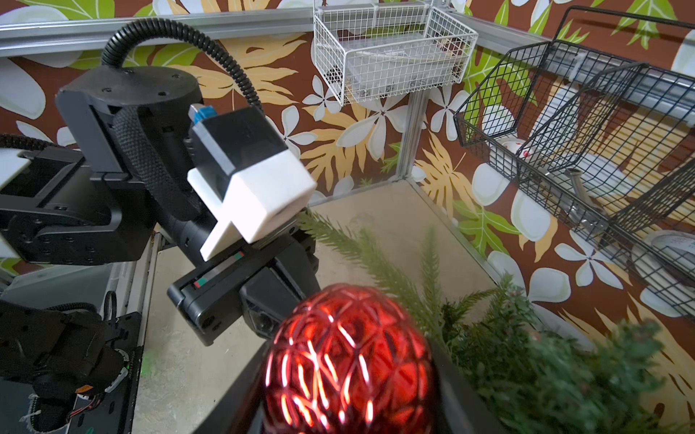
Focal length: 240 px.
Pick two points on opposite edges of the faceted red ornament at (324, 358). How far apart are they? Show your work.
Real size: about 4.7 cm
Opposite edges: (267, 358), (431, 358)
Apparent size = 431 - 267 = 164 px
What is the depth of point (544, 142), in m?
0.405
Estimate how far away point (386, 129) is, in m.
0.708
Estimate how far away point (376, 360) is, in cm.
6.4
